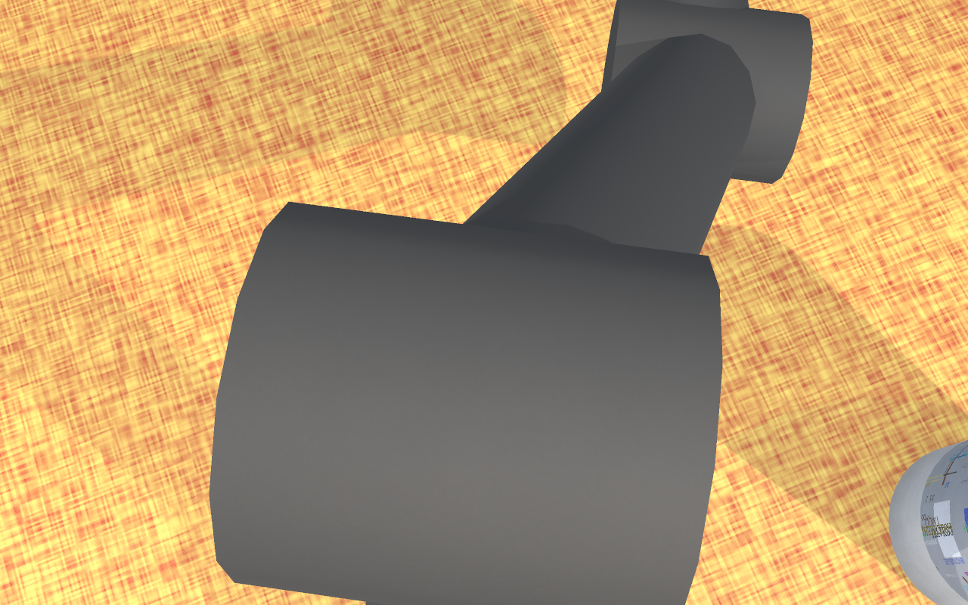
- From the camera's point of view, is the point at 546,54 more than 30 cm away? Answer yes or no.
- yes
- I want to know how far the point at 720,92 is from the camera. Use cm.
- Roughly 33.3 cm from the viewpoint.
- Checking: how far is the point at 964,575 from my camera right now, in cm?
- Its depth is about 45.7 cm.
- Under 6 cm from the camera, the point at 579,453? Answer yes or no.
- no
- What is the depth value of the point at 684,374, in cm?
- It's 15.1 cm away.
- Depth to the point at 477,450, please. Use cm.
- It's 14.9 cm away.
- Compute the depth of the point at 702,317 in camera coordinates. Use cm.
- About 15.7 cm from the camera.
